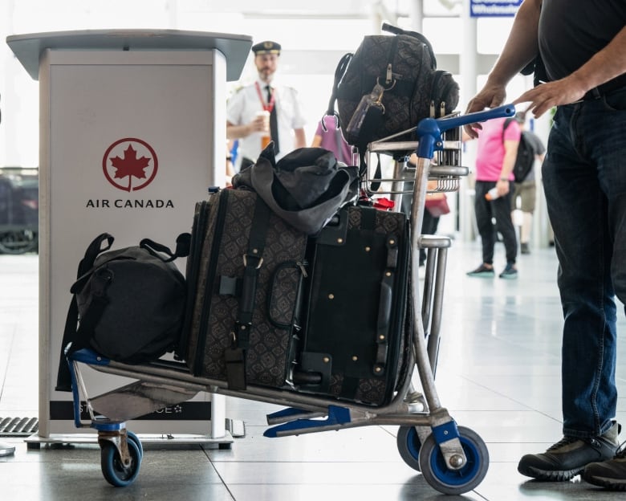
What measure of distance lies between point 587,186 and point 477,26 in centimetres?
1664

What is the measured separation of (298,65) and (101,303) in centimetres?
1601

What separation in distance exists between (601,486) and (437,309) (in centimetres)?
65

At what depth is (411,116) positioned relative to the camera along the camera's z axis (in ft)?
8.83

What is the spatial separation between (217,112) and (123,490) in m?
1.20

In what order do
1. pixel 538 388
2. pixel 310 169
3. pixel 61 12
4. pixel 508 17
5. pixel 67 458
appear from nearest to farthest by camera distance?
1. pixel 310 169
2. pixel 67 458
3. pixel 538 388
4. pixel 508 17
5. pixel 61 12

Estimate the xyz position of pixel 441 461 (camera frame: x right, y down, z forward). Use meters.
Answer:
(0.34, 0.55, 2.61)

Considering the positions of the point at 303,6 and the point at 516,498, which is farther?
the point at 303,6

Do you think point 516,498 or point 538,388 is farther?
point 538,388

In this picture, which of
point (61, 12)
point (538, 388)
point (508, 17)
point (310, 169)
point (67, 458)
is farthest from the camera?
point (61, 12)

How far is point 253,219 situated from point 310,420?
1.85 ft

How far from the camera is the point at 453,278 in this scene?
34.3 feet

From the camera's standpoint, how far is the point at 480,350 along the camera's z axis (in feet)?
17.9

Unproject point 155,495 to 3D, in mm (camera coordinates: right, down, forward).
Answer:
(-401, 623, 2541)

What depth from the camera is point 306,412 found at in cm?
264

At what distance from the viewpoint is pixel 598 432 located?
288cm

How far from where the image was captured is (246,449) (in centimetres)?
311

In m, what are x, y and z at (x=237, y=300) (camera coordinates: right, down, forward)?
(-0.19, 0.12, 2.48)

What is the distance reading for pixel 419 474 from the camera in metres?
2.81

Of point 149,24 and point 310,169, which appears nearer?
point 310,169

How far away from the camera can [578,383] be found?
9.52 feet

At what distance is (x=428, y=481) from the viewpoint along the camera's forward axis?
8.51 ft

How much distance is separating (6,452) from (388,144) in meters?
1.45
